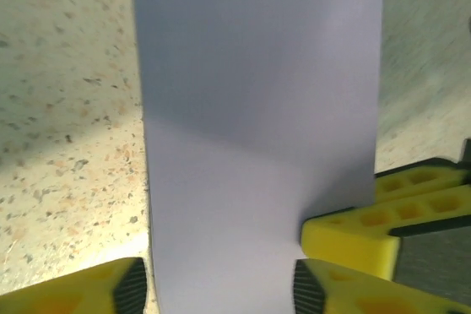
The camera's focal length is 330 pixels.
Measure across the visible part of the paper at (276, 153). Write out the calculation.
True size ≈ 9.7 cm
Edge pixels: (147, 153), (374, 153)
Size in the image = 374 - 147 = 227 px
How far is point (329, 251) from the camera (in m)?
0.13
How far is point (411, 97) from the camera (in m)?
0.26
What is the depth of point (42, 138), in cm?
13.2
